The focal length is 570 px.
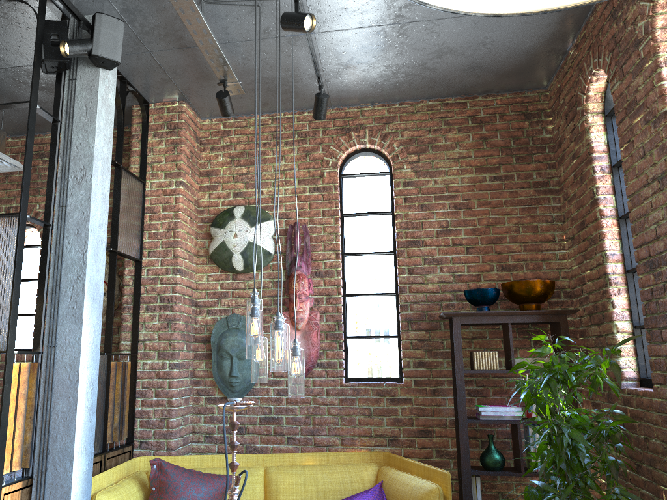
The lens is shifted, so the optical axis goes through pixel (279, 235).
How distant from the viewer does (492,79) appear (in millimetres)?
4089

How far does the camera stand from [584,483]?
8.21ft

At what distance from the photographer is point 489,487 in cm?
375

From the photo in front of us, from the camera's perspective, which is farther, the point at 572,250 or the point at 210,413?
the point at 210,413

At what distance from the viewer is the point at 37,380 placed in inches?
113

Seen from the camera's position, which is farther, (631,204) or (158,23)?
(158,23)

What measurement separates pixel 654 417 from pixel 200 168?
3.39m

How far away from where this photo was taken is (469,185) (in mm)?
4186

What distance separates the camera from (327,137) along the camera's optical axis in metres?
4.47

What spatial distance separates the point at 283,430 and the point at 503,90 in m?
2.96

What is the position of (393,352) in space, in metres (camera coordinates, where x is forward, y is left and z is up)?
(4.17, -0.83, -0.85)

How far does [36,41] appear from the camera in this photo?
3.00 meters

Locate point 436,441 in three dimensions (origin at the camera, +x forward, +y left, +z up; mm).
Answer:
(3872, -1067, -1389)

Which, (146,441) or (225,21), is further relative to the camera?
(146,441)

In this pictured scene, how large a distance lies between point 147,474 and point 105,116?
2246 mm

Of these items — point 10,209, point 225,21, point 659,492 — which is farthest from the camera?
point 10,209

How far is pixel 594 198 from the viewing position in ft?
11.2

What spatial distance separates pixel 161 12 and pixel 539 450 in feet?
9.89

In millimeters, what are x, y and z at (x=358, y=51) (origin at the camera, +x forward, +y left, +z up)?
(3705, -511, 1189)

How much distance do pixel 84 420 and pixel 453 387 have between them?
7.66ft

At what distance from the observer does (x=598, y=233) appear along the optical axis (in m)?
3.35

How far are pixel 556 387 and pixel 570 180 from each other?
170 centimetres

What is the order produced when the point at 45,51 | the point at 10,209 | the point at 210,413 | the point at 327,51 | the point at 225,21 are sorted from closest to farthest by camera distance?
1. the point at 45,51
2. the point at 225,21
3. the point at 327,51
4. the point at 210,413
5. the point at 10,209
